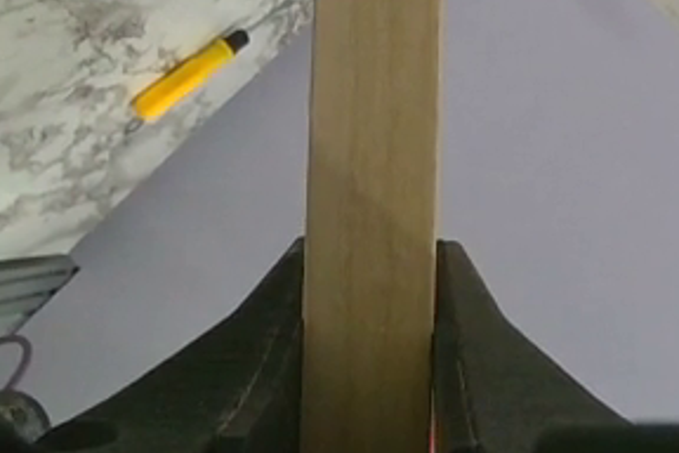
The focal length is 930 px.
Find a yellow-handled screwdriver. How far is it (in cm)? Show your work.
Location: (192, 74)
Endpoints: (135, 114), (243, 34)
Size in the image = √((243 - 135)² + (114 - 34)²) = 134 px
True size ≈ 9.9 cm
Depth = focal length · true size / size in the image = 930 · 9.9 / 134 = 68.7 cm
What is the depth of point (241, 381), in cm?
8.4
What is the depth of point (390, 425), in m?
0.11
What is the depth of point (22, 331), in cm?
87.9
